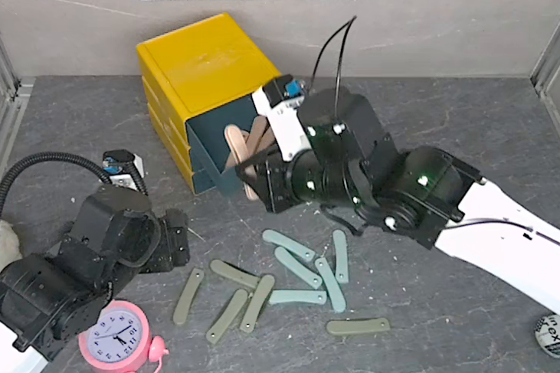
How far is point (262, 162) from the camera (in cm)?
60.6
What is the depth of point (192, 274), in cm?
93.6
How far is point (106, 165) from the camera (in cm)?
61.9
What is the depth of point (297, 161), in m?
0.61
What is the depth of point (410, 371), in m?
0.84
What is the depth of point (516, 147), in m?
1.12
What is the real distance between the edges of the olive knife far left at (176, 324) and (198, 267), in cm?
9.6
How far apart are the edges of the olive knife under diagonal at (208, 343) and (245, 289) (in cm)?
10.0
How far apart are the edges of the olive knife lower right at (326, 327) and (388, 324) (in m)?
0.10
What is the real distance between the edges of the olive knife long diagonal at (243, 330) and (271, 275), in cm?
9.7
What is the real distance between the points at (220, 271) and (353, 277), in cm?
22.5
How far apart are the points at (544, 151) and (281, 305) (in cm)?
63.0
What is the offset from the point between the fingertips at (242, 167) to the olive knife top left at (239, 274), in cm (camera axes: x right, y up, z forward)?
-0.7, -19.6, 22.5
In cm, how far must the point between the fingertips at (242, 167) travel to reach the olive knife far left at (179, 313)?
32.2
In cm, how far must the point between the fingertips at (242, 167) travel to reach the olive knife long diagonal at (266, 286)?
29.6
